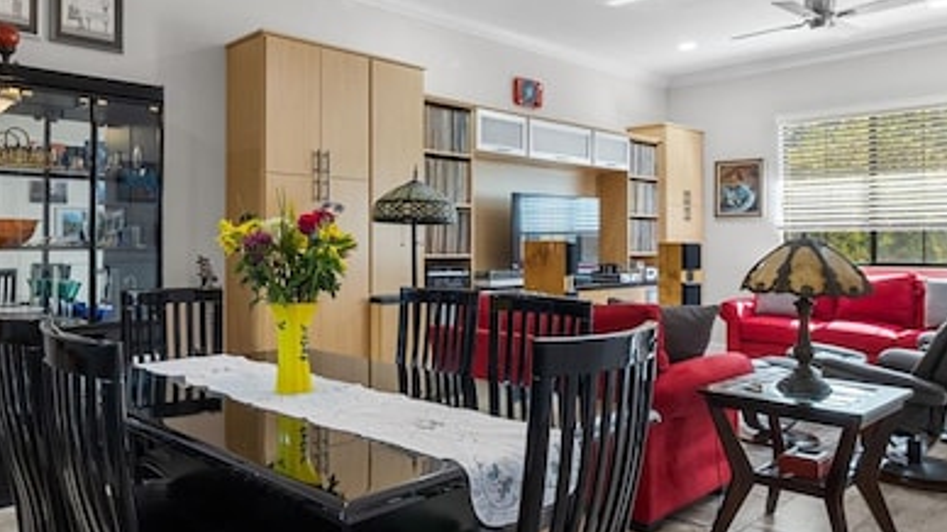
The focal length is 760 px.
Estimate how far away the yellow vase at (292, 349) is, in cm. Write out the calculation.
Edges: (292, 303), (292, 395)
True size ≈ 26.9 cm
Size in the image = 395 - 303 = 92 px
Distance from the camera = focal length · true size / size in the image = 760 · 26.9 / 92 = 222.2 cm
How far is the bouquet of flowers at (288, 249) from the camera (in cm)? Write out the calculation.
Edges: (218, 242), (357, 243)
True size ≈ 38.2 cm
Size in the image = √((357 - 218)² + (243 - 242)²) = 139 px
Distance from the camera = focal length · true size / size in the image = 760 · 38.2 / 139 = 208.9 cm
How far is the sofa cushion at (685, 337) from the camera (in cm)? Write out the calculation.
Edges: (659, 312), (719, 312)
True size ≈ 24.5 cm
Size in the image = 719 - 659 = 60 px
Distance from the camera = focal length · true size / size in the image = 760 · 24.5 / 60 = 310.3 cm
